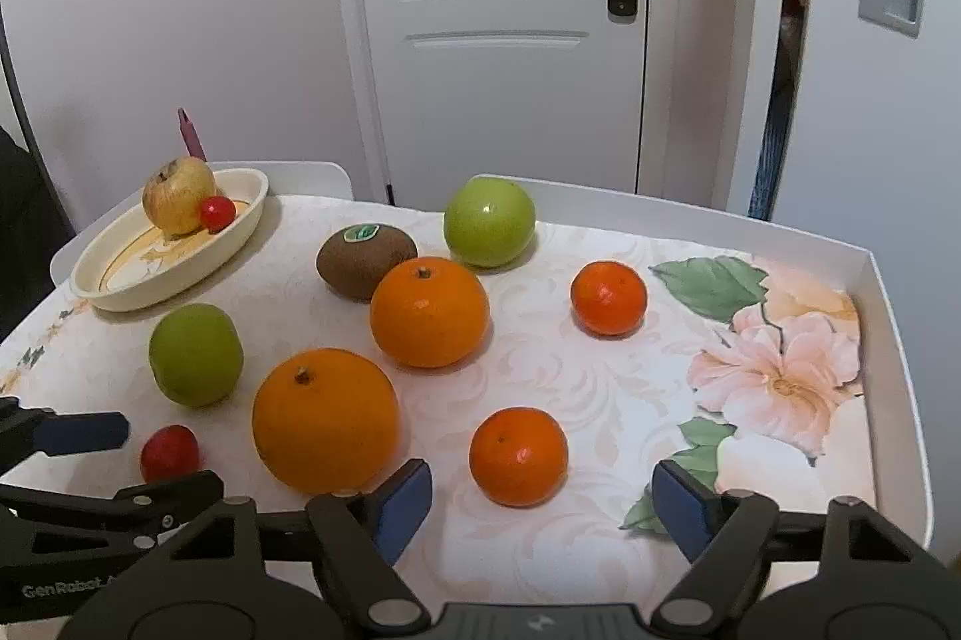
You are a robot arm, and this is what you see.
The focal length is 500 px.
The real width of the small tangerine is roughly 0.036 m.
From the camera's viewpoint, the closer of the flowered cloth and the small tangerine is the small tangerine.
